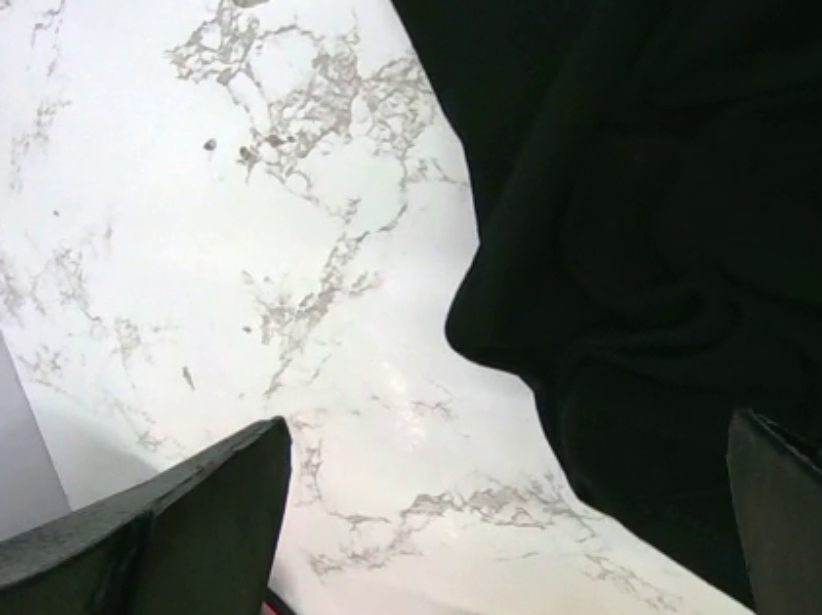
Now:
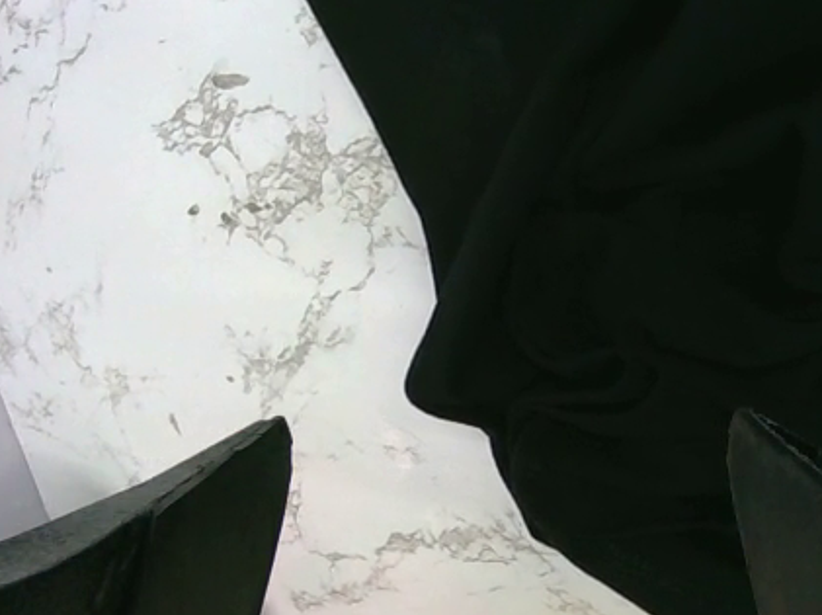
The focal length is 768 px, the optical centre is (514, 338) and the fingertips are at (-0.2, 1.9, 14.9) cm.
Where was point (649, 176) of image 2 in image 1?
[732, 89]
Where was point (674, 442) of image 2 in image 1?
[747, 393]
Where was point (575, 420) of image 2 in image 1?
[639, 366]
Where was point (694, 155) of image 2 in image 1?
[789, 61]
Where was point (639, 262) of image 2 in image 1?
[715, 190]
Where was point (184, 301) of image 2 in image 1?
[199, 245]
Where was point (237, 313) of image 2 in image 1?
[255, 257]
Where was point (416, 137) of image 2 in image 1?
[460, 55]
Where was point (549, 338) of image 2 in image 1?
[613, 273]
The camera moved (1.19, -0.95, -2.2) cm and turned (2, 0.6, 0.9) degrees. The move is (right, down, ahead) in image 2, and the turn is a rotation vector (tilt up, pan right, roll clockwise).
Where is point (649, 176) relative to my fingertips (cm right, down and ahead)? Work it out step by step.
Match in image 1: (732, 89)
Lens distortion: small
With the camera's turn undone = (732, 89) rotated by (-2, -0.6, -0.9) degrees = (717, 116)
Parallax in x = 717 - 649 = 68 px
Pixels from centre = 717 - 514 = 203 px
Depth = (focal length * move right - pixels from centre * move ahead) / parallax = (768 * 1.19 - 203 * (-2.2)) / 68 = (913.92 - (-446.6)) / 68 = 1360.52 / 68 = 20.0 cm
Right of the camera = (x - centre x) * depth / focal length = (649 - 514) * 20.0 / 768 = 3.5 cm
Down from the camera = (y - centre y) * depth / focal length = (176 - 338) * 20.0 / 768 = -4.2 cm
Offset = (right, down, depth) - fingertips = (3.5, -4.2, 20.0) - (-0.2, 1.9, 14.9) = (3.7, -6.1, 5.1) cm
Would the fingertips close on that exact spot? no
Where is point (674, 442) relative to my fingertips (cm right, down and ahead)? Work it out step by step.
Match in image 1: (747, 393)
Lens distortion: small
With the camera's turn undone = (747, 393) rotated by (-2, -0.6, -0.9) degrees = (740, 416)
Parallax in x = 740 - 674 = 66 px
Pixels from centre = 740 - 514 = 226 px
Depth = (focal length * move right - pixels from centre * move ahead) / parallax = (768 * 1.19 - 226 * (-2.2)) / 66 = (913.92 - (-497.2)) / 66 = 1411.12 / 66 = 21.4 cm
Right of the camera = (x - centre x) * depth / focal length = (674 - 514) * 21.4 / 768 = 4.5 cm
Down from the camera = (y - centre y) * depth / focal length = (442 - 338) * 21.4 / 768 = 2.9 cm
Offset = (right, down, depth) - fingertips = (4.5, 2.9, 21.4) - (-0.2, 1.9, 14.9) = (4.7, 1.0, 6.5) cm
Would the fingertips close on that exact spot? no
